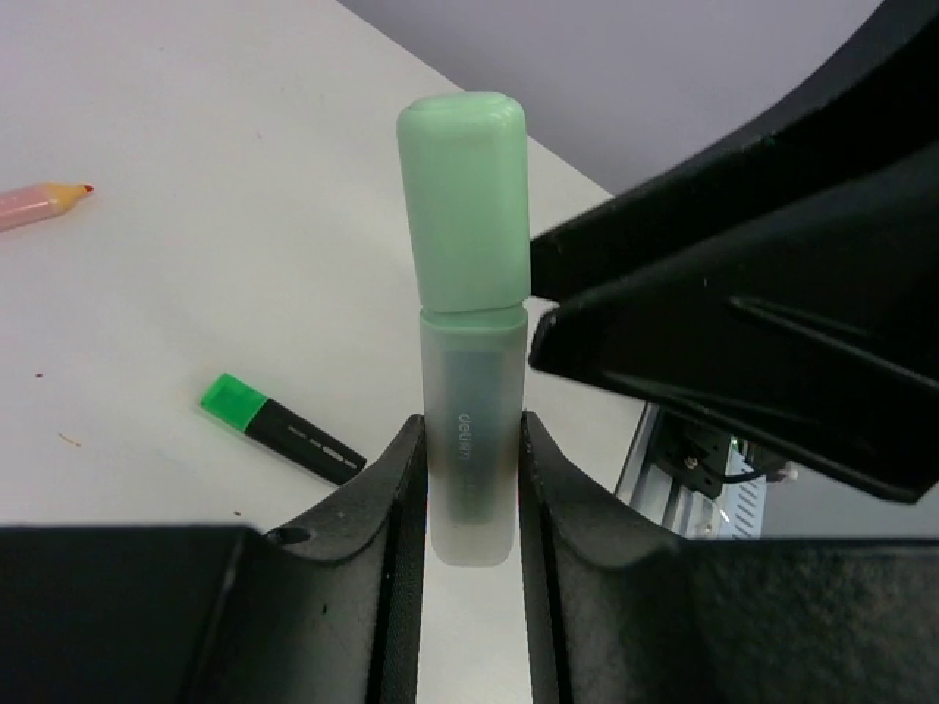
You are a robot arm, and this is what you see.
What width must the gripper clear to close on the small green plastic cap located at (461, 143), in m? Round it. 0.02
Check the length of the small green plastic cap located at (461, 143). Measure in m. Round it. 0.04
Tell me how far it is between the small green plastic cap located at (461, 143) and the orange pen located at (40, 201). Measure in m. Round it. 0.40
